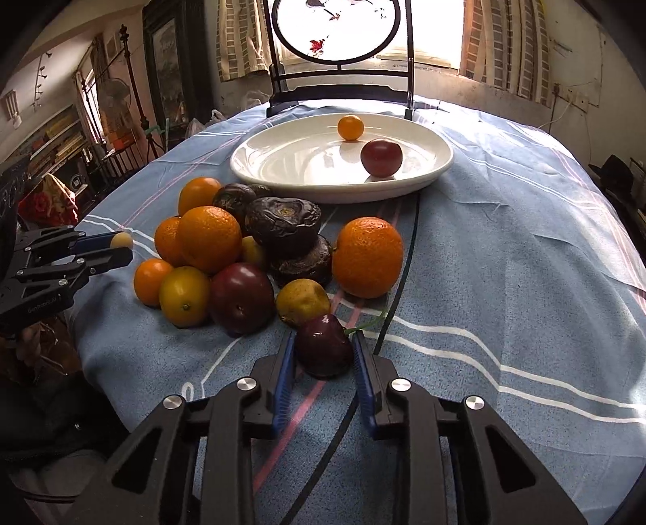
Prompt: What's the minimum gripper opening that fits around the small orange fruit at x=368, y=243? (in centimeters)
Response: Approximately 3.6 cm

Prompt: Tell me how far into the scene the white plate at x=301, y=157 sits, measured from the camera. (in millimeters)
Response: Approximately 288 mm

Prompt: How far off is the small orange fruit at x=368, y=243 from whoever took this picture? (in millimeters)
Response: Approximately 124 mm

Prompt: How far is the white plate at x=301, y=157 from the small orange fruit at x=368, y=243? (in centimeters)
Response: Approximately 21.6 cm

